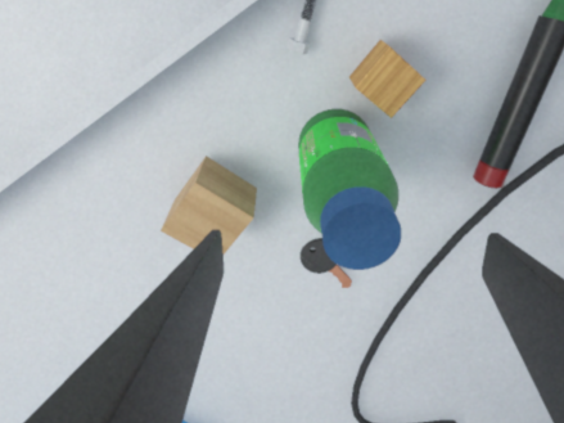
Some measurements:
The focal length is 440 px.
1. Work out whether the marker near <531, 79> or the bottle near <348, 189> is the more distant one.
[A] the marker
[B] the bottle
A
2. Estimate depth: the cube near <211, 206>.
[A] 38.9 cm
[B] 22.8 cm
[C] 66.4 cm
B
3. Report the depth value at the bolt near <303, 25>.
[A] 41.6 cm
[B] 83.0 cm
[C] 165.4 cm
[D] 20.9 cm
D
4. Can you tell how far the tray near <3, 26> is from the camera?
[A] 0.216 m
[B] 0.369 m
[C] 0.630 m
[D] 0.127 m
A
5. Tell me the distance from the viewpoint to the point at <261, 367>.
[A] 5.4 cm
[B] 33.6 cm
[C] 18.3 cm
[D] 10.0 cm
B
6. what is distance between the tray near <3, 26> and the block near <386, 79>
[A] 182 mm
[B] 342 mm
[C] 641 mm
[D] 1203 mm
A
